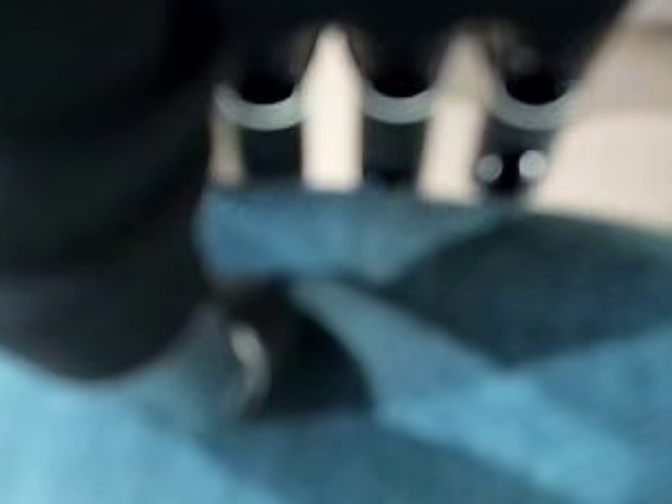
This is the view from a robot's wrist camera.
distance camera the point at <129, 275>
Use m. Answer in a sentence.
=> The z-distance from the camera to the point at <129, 275> is 0.064 m.
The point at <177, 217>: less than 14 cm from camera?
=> Yes
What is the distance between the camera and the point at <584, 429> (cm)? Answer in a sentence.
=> The point at <584, 429> appears at a camera distance of 8.8 cm.
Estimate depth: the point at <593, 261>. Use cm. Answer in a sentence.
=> In camera coordinates, the point at <593, 261> has a depth of 9.3 cm.
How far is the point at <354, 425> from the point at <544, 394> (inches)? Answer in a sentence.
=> A straight line from the point at <354, 425> to the point at <544, 394> would be 1.0 in long.
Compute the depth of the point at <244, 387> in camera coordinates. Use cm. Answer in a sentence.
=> From the viewpoint of this photo, the point at <244, 387> is 9.0 cm away.
